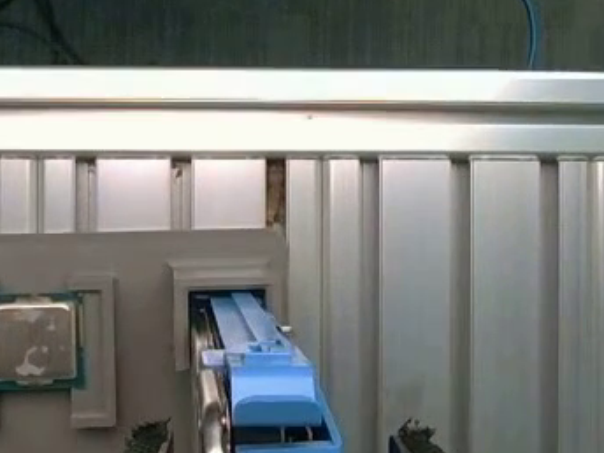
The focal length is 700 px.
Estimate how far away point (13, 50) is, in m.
1.110
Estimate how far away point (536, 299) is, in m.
0.297
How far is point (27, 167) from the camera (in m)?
0.285
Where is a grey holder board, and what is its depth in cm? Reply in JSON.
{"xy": [51, 448], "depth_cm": 27.6}
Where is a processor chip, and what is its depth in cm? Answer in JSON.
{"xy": [35, 352], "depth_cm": 26.4}
